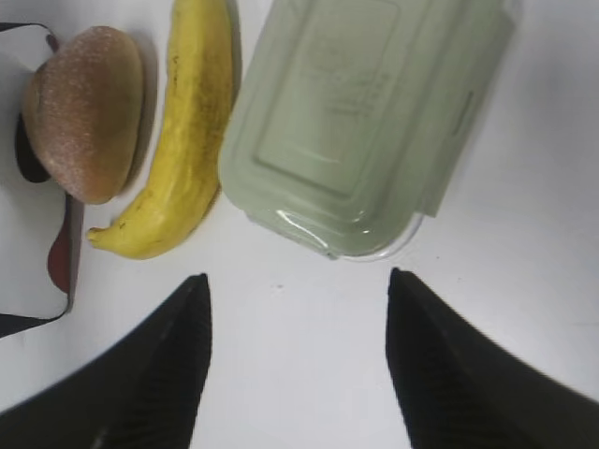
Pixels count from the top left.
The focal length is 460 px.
Query: How far must the arm move sideways so the gripper is aligned with the lunch box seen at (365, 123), in m?
Result: Right: 0.030m.
Query: How far forward of the tool tip is the banana, along the tool axis, in m?
Result: Roughly 0.154m.
Query: In the gripper's own coordinates, how far up or down is the bread from its approach axis, in m?
Result: Up: 0.011m.
